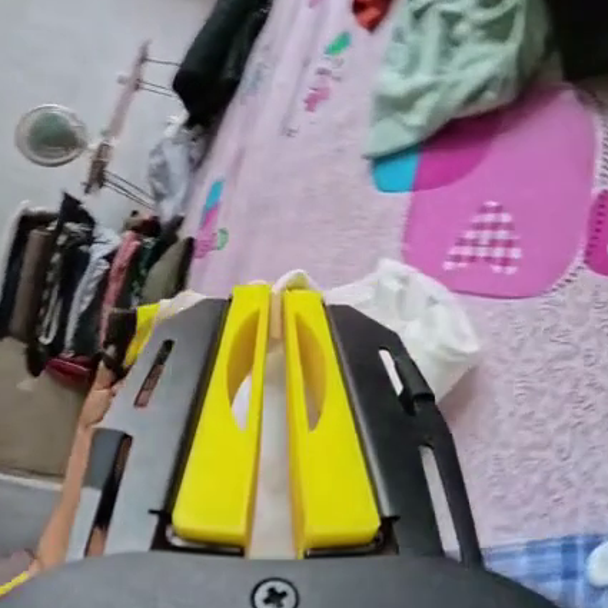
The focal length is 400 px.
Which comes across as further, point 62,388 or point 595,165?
point 62,388

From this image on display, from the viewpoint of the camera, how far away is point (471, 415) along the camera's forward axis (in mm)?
219

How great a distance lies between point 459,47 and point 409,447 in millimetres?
339

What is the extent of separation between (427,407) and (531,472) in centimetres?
14.2

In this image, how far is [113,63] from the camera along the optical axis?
2.10 metres

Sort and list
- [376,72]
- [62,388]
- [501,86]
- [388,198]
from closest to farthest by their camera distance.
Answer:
[501,86], [388,198], [376,72], [62,388]

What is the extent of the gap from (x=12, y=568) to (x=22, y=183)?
2.56m

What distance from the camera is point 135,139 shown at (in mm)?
2079

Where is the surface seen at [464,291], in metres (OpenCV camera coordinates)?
(0.103, -0.008, 0.250)

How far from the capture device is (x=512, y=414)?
0.20 m

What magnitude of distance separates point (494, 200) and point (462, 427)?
0.14m

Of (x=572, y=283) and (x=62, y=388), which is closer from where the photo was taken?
(x=572, y=283)

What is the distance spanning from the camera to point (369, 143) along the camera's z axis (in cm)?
37.9

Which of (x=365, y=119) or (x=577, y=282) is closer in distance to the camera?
(x=577, y=282)

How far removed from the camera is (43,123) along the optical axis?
4.042 ft

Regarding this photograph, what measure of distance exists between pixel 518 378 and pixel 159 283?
3.361 feet

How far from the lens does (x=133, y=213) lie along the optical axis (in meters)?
1.82

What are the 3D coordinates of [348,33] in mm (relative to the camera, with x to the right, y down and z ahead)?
(76, -407, 530)

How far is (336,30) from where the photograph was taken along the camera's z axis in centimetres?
57.3

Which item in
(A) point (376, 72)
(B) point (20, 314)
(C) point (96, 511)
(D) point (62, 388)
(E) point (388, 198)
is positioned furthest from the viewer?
(D) point (62, 388)

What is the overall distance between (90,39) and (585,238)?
286.8 centimetres

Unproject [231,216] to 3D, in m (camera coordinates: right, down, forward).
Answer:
(-0.144, -0.174, 0.780)

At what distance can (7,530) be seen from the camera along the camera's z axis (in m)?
2.18
